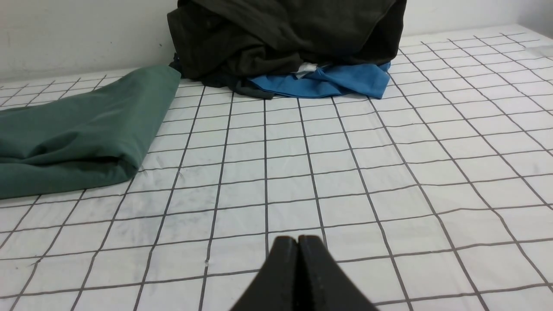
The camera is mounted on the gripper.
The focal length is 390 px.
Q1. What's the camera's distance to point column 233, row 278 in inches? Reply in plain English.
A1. 12.1 inches or so.

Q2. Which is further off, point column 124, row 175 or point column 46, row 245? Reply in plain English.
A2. The farther one is point column 124, row 175.

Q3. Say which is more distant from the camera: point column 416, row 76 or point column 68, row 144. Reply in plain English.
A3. Point column 416, row 76 is further.

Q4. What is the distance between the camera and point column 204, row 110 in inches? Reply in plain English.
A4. The camera is 22.6 inches from point column 204, row 110.

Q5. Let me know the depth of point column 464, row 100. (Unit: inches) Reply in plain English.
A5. Somewhere near 21.2 inches.

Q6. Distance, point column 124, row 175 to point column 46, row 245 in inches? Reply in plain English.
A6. It comes to 4.0 inches.

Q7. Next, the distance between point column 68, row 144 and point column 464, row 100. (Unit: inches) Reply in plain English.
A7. approx 19.4 inches

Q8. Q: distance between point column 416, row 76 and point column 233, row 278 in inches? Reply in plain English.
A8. About 18.3 inches apart.

